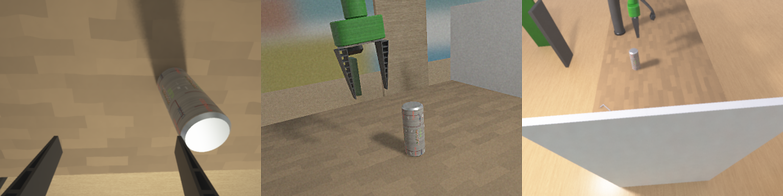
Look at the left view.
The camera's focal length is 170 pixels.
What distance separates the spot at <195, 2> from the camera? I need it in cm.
23.2cm
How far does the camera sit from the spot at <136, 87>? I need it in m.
0.291m
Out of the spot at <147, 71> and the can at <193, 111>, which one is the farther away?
the spot at <147, 71>
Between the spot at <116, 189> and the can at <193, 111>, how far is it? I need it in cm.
175.8cm
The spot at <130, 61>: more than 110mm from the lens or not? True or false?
true
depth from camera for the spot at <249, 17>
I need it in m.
0.246m
